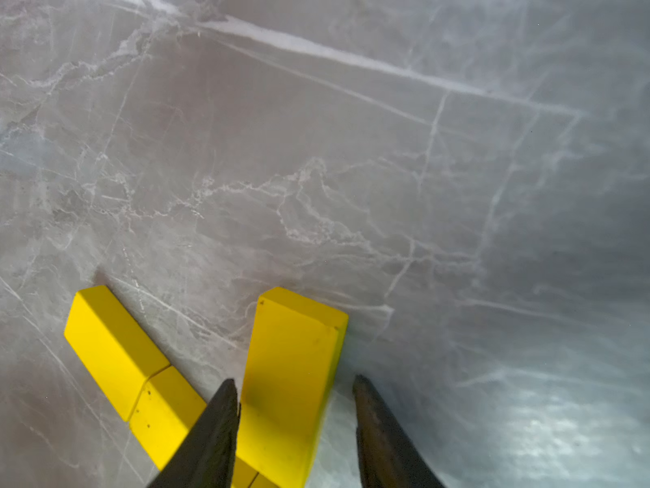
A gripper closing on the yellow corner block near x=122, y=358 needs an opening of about 0.035 m.
